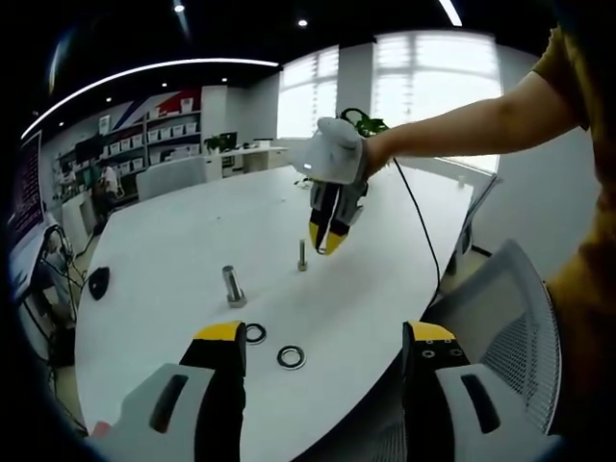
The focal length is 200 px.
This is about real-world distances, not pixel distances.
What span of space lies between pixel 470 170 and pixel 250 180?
2.290 meters

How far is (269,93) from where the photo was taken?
164.56 inches

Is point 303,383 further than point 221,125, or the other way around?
point 221,125

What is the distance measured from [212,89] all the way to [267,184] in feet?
18.444

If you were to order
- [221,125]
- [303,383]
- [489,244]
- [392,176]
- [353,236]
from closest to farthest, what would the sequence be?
1. [303,383]
2. [353,236]
3. [392,176]
4. [489,244]
5. [221,125]

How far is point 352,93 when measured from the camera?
8.625 feet

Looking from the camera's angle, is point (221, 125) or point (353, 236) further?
point (221, 125)

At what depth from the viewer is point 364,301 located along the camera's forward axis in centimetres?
31.6

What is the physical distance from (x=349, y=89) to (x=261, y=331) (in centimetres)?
349.5

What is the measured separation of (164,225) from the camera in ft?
1.745

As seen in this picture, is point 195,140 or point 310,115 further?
point 195,140

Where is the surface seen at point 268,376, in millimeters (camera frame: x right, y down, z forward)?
(-59, 166, 194)

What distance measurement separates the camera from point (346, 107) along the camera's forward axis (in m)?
2.803

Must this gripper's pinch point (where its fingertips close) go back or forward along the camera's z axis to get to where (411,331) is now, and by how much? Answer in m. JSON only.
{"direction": "back", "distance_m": 0.024}

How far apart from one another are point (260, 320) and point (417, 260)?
353mm

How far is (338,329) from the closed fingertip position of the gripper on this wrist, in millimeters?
169

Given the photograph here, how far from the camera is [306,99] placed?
11.357ft

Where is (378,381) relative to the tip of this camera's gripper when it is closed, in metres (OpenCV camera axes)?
(0.071, 0.119, 0.078)

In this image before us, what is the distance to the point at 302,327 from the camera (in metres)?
0.267

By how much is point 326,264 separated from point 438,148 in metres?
0.293

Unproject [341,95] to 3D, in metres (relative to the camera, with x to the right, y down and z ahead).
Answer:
(0.391, -2.342, 2.801)

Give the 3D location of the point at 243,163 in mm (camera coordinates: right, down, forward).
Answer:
(-1446, -1413, 3579)

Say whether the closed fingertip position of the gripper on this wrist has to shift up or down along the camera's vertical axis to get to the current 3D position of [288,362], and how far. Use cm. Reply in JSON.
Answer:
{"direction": "down", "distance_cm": 9.7}

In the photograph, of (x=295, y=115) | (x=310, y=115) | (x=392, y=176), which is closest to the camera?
(x=392, y=176)

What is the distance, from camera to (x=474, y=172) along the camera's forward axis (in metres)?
1.737

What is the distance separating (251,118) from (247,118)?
0.807 feet

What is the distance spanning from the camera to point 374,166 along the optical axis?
26.2cm
